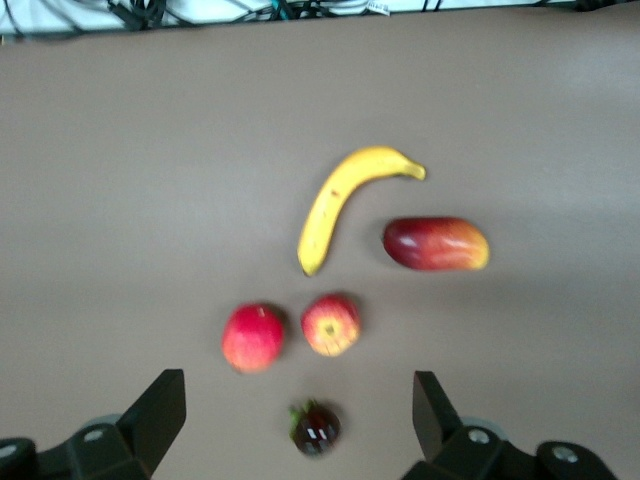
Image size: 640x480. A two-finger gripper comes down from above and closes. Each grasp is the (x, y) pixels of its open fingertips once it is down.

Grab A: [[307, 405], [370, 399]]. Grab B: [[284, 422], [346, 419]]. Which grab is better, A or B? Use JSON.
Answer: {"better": "B", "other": "finger_hits_object"}

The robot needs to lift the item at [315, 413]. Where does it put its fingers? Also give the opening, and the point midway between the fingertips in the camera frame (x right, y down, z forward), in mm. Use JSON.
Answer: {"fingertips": [[286, 416], [346, 433]], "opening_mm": 81, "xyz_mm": [-9, 234, 500]}

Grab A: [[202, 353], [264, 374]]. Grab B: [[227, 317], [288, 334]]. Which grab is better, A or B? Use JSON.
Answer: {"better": "B", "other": "slips"}

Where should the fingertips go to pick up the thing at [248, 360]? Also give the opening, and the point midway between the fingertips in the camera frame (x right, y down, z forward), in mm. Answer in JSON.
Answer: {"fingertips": [[227, 311], [280, 360]], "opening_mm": 90, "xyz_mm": [-86, 114, 481]}

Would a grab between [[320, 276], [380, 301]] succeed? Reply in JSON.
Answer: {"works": false, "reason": "misses"}

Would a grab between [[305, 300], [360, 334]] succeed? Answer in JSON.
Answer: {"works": true}

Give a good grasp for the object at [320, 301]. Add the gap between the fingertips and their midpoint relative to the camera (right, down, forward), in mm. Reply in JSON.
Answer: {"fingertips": [[297, 307], [366, 331]], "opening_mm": 89, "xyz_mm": [11, 91, 473]}

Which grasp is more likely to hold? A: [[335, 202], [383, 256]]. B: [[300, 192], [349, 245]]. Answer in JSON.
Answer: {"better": "B", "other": "finger_hits_object"}

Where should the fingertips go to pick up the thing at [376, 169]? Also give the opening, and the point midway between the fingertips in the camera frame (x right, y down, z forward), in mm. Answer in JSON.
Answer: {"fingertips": [[321, 176], [352, 210]], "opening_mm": 58, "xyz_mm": [17, -63, 482]}

